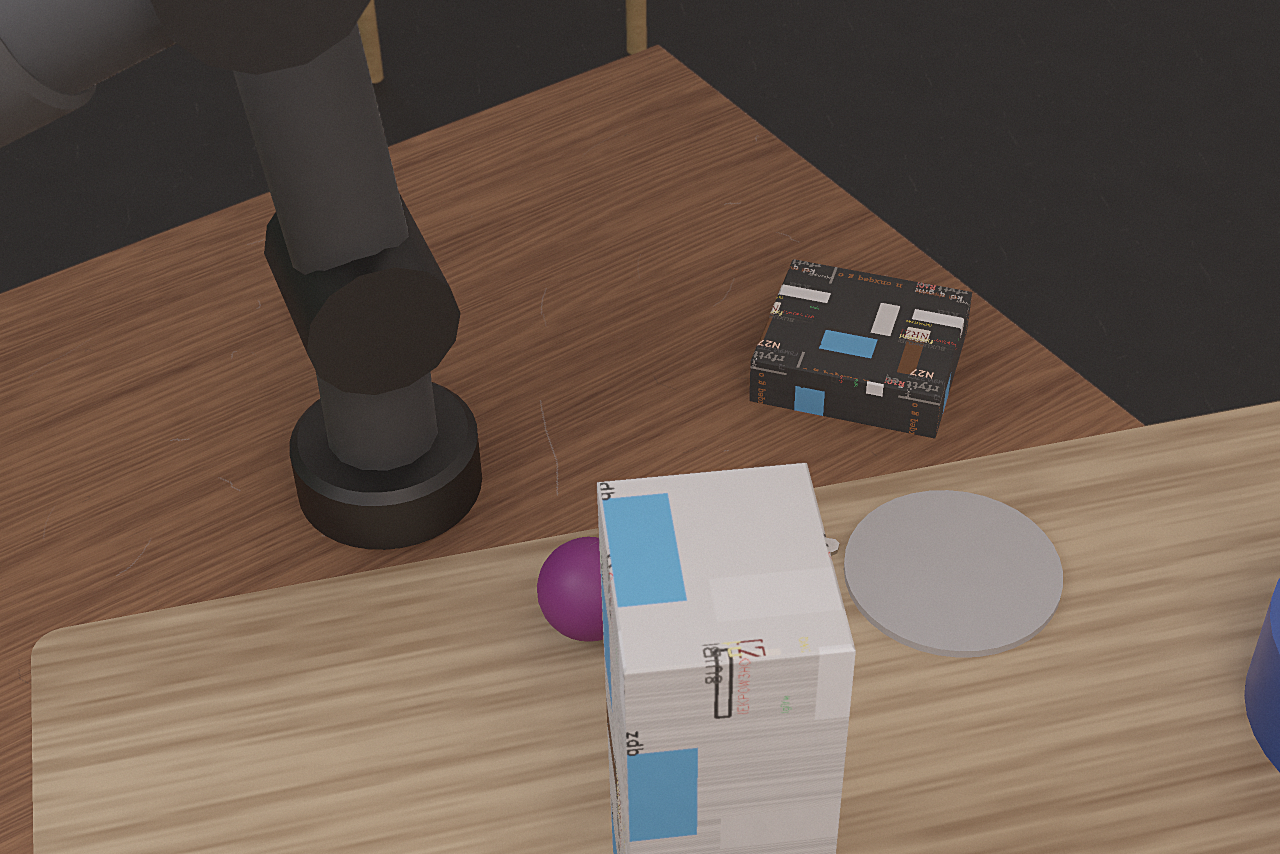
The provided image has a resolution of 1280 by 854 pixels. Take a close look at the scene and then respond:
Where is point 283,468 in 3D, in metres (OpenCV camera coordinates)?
(-0.162, 0.019, 0.862)

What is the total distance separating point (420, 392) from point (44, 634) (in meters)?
0.19

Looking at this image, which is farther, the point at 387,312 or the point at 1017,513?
the point at 1017,513

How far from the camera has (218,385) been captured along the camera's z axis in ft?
2.96

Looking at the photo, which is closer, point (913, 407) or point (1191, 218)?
point (913, 407)

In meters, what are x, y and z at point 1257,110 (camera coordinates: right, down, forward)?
(0.848, -0.435, 2.606)

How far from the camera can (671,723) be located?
54.1 cm

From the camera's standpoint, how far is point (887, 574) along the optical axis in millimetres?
803

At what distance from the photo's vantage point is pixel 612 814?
684 mm

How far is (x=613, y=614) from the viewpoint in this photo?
0.55 m

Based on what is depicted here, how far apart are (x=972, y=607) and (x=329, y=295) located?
0.29 meters

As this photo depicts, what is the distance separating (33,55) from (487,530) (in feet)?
1.16

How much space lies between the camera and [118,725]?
75.6 centimetres

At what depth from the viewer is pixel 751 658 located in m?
0.53

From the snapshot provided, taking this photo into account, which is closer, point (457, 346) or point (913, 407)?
point (913, 407)

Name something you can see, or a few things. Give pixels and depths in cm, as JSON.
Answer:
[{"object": "box", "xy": [723, 664], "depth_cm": 52.5}]

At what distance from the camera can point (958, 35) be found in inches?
108.48

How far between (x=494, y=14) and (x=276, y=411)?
2020 millimetres
